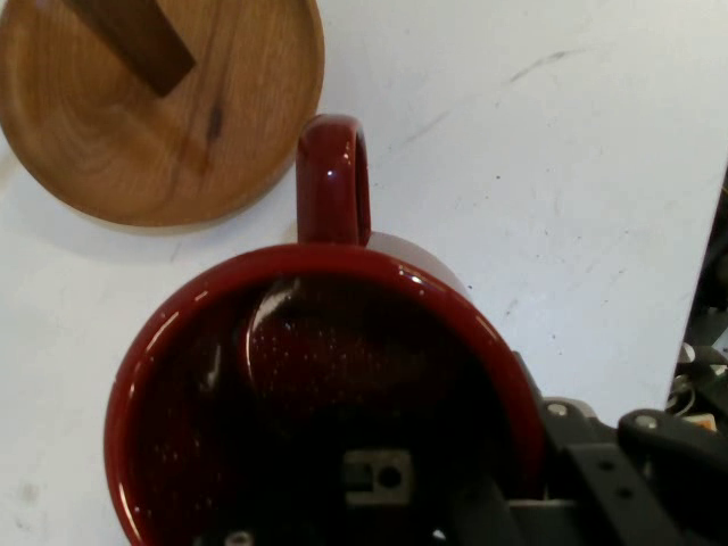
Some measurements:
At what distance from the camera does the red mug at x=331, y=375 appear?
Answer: 18.3 centimeters.
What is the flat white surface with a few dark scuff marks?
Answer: A tabletop
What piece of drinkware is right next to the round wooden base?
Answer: A dark red mug
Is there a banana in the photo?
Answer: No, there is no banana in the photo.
